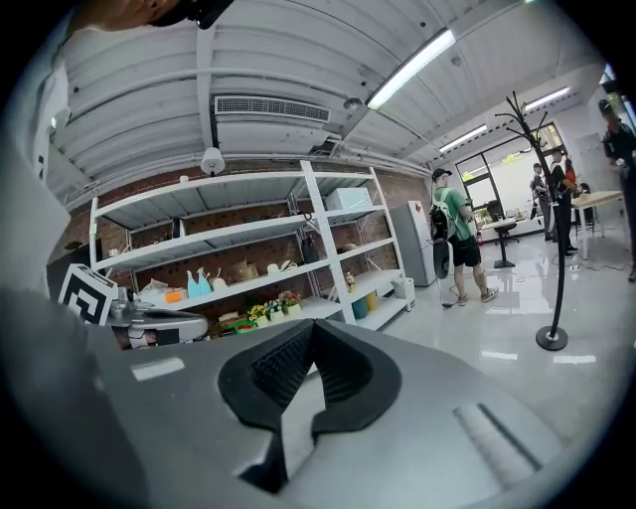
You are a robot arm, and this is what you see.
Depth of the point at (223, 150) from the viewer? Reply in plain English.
The point at (223, 150) is at a depth of 1.31m.
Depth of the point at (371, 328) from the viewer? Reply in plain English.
The point at (371, 328) is at a depth of 1.33m.
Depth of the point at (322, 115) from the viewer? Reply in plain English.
The point at (322, 115) is at a depth of 1.30m.
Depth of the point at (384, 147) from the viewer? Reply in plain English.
The point at (384, 147) is at a depth of 2.55m.
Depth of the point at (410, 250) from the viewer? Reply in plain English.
The point at (410, 250) is at a depth of 2.20m.
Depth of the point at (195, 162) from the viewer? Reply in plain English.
The point at (195, 162) is at a depth of 1.26m.
